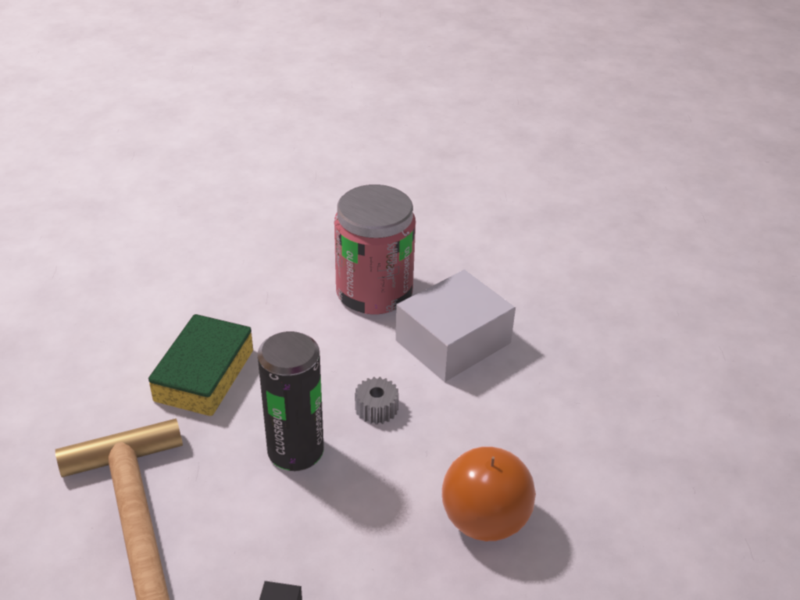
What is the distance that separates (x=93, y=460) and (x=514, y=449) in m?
0.388

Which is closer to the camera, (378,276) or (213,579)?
(213,579)

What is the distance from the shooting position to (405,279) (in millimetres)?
1038

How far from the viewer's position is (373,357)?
1.008 meters

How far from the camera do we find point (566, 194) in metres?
1.241

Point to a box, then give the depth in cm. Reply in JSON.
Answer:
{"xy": [454, 324], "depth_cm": 97.2}

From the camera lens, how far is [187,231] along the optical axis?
1.163m

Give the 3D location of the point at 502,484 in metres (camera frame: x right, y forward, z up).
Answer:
(0.085, 0.797, -0.152)

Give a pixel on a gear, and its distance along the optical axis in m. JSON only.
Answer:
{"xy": [376, 400], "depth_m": 0.931}

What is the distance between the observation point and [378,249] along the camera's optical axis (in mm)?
992

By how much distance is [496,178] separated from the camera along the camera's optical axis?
4.152ft

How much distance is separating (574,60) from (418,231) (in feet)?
1.709

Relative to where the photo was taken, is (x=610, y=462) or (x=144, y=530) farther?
(x=610, y=462)

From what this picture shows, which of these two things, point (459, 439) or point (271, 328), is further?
point (271, 328)

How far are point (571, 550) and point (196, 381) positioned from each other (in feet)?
1.255

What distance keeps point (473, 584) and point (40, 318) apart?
0.551 metres

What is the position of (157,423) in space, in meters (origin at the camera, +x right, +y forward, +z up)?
(-0.226, 0.899, -0.115)

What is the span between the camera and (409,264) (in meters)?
1.033

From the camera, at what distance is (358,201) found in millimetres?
1011
